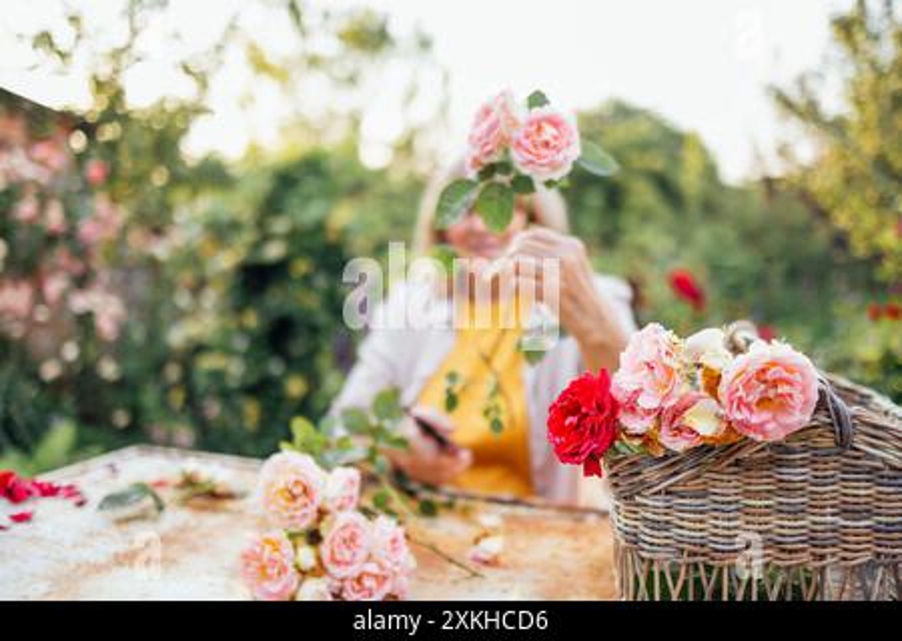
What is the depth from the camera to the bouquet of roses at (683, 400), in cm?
96.5
